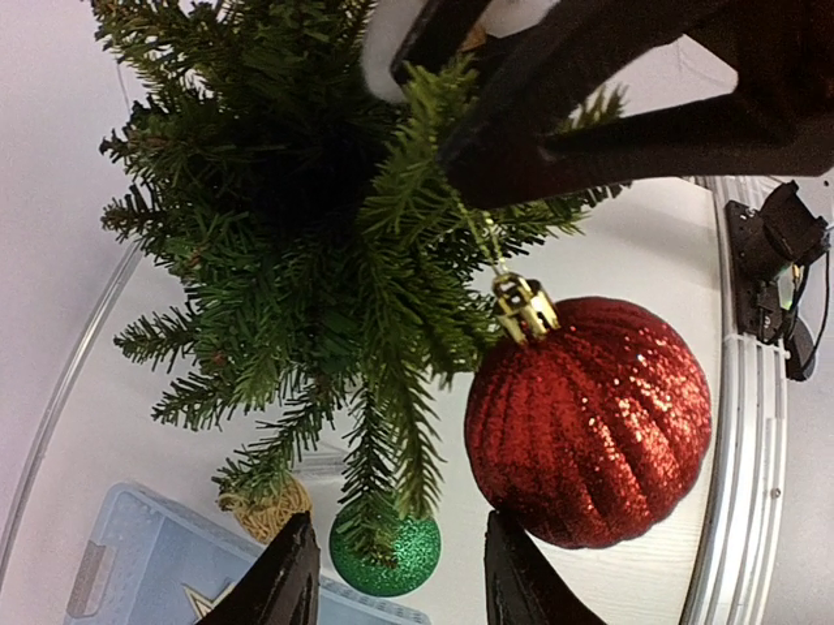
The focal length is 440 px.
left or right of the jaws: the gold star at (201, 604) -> left
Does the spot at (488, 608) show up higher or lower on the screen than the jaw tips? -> lower
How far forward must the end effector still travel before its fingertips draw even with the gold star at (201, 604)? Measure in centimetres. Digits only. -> 10.7
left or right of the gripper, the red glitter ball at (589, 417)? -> right
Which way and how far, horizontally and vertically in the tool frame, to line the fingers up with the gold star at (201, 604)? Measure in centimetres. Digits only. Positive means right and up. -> (-19.0, -30.2)
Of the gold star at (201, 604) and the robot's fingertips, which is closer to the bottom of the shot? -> the gold star at (201, 604)
